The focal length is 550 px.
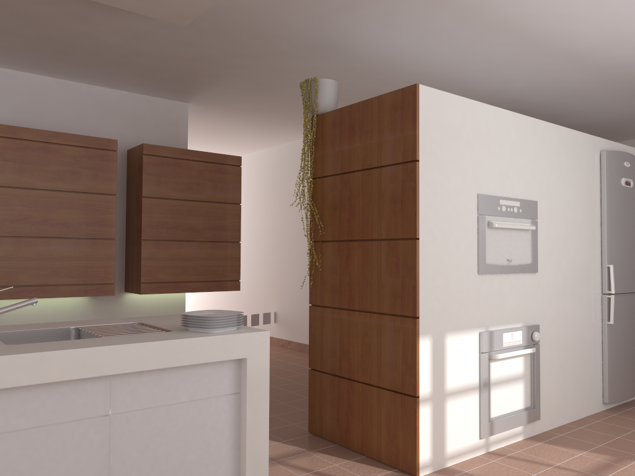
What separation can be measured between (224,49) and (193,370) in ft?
7.88

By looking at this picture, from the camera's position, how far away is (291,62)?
3952 millimetres

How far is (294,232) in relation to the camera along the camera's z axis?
658cm

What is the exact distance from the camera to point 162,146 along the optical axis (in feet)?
14.7

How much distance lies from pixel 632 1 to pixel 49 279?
406cm

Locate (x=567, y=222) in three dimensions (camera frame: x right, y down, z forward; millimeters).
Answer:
(1696, -107, 3737)

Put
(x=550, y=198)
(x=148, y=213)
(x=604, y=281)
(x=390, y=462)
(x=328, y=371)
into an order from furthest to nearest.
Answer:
(x=148, y=213) > (x=604, y=281) > (x=550, y=198) > (x=328, y=371) > (x=390, y=462)

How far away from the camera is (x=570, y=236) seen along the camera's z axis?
3.76 m

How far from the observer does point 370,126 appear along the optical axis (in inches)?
121

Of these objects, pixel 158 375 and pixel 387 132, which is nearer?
pixel 158 375

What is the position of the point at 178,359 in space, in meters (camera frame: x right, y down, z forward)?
(-0.51, 0.45, 2.02)

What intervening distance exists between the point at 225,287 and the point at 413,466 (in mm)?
2504

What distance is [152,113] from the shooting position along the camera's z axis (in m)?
4.81

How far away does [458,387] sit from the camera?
2975mm

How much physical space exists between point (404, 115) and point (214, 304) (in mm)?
5801

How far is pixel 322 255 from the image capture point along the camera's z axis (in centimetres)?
340

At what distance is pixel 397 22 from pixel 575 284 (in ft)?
7.00

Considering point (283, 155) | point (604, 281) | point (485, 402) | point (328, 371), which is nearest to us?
point (485, 402)

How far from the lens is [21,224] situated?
382 centimetres

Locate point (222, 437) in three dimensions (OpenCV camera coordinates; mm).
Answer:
(-373, 789, 2171)

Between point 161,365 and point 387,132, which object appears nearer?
point 161,365

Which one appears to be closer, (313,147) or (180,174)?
(313,147)

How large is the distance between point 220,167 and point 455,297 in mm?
2588
